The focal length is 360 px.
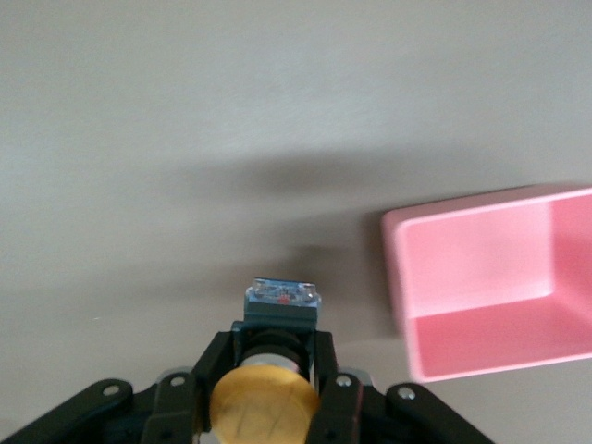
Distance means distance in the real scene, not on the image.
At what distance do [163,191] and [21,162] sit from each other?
11.1 cm

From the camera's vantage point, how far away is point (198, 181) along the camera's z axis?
0.276 metres

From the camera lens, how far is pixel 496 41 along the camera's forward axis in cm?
25.6

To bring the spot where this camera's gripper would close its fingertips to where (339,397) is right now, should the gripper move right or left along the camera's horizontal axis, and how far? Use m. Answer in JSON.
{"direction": "right", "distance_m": 0.023}

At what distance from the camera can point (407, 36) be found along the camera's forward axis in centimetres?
25.6

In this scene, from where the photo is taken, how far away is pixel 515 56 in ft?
0.847

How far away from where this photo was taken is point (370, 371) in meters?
0.308

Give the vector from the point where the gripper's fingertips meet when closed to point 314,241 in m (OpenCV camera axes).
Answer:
(0.024, -0.045, 0.122)

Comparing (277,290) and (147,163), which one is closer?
(277,290)

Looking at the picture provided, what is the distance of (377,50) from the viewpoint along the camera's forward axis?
25.8cm

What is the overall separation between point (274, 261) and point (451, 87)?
0.188 meters

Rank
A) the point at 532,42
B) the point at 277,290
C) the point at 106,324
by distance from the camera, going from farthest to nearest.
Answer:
the point at 106,324 > the point at 532,42 > the point at 277,290

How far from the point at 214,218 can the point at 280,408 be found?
0.188 metres

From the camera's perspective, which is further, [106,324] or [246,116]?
[106,324]

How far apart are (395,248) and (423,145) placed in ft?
0.287

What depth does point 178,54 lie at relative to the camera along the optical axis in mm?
258

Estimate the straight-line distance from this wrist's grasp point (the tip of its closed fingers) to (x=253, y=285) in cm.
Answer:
3.6

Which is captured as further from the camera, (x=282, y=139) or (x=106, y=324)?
(x=106, y=324)

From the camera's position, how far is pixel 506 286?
291 mm

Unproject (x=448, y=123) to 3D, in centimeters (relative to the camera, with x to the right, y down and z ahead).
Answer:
(11.2, -7.5, 26.7)

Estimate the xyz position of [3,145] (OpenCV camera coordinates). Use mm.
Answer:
(-225, -59, 271)

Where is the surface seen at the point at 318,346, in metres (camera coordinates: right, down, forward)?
(0.008, 0.049, 0.142)

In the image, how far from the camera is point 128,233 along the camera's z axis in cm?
28.4

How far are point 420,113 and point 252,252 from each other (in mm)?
167

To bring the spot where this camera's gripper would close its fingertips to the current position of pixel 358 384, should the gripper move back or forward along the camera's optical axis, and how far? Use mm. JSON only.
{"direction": "back", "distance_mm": 49}

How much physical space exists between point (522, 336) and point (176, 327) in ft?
0.878

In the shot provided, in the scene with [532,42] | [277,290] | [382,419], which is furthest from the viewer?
[532,42]
